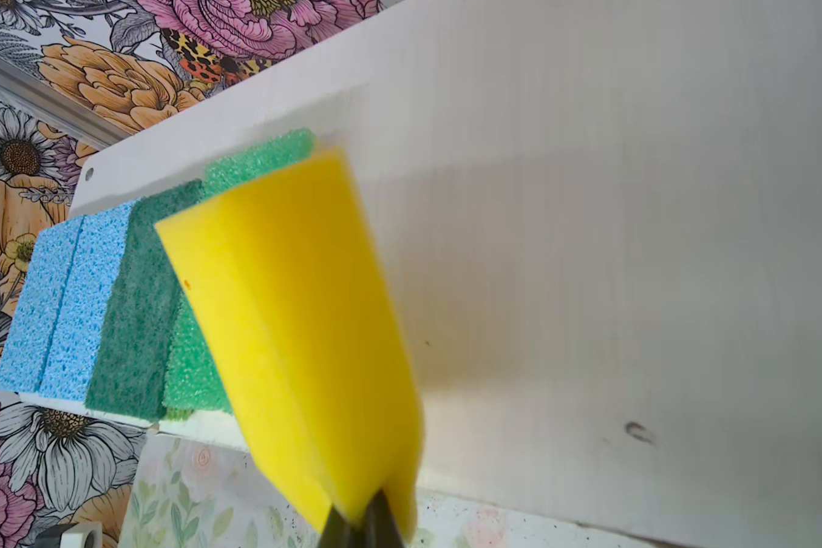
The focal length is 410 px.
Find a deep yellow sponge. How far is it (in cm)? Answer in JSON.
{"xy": [250, 230], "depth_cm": 7.5}
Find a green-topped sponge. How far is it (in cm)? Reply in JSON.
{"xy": [193, 389], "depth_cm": 17.7}
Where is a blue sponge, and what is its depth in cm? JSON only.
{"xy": [31, 329], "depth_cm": 29.5}
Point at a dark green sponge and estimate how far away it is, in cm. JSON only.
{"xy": [124, 389], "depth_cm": 20.6}
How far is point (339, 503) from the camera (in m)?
0.08
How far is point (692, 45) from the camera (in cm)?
12.4
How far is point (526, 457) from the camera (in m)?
0.12
